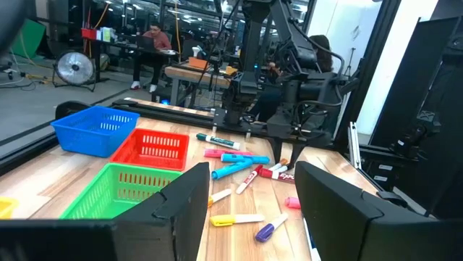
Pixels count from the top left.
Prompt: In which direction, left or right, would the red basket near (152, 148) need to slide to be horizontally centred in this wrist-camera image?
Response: Right

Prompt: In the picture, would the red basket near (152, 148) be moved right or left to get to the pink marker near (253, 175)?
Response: Right

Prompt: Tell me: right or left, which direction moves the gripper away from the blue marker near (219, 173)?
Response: Right

